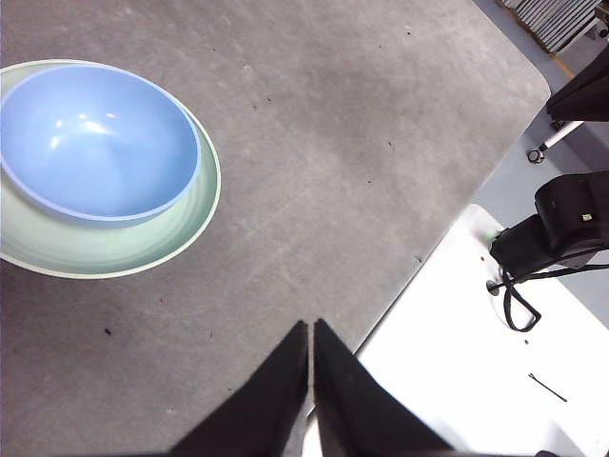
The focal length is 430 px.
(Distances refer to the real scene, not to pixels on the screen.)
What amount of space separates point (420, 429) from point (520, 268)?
0.478 metres

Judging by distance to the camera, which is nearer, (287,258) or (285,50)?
(287,258)

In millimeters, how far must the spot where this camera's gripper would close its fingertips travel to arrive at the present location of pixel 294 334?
15

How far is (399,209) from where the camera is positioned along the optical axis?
0.506 m

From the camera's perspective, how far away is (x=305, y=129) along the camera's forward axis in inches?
19.47

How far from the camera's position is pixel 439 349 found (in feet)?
1.433

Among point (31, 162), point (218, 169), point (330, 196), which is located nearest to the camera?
point (31, 162)

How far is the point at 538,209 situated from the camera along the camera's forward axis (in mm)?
459

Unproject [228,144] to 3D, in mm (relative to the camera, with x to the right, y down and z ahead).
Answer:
(-83, -85, 435)

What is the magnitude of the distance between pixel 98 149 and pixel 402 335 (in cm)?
32.2

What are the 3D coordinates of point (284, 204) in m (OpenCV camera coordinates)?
(-0.027, -0.025, 0.433)

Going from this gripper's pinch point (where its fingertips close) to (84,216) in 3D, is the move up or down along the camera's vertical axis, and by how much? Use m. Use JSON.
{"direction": "up", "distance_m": 0.038}

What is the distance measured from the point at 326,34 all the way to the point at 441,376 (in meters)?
0.459

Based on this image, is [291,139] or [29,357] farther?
[291,139]

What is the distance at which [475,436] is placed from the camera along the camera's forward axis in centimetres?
40.9

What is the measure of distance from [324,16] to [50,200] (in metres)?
0.456

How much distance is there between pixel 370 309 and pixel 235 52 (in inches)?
12.78

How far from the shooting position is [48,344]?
290mm

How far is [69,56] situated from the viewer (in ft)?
1.304

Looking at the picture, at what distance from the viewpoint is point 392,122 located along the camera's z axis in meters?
0.576

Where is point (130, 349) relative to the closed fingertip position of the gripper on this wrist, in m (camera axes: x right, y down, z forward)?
(-0.131, 0.057, 0.188)

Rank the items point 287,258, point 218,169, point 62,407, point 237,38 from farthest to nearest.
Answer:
1. point 237,38
2. point 287,258
3. point 218,169
4. point 62,407

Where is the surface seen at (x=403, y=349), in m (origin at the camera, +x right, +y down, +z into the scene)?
(0.089, 0.117, 0.418)

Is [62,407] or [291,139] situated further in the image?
[291,139]

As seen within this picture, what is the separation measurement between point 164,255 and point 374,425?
286mm

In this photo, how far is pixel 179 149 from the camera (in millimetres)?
365

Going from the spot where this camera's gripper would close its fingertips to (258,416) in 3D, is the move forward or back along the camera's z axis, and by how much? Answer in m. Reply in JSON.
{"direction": "back", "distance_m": 0.048}
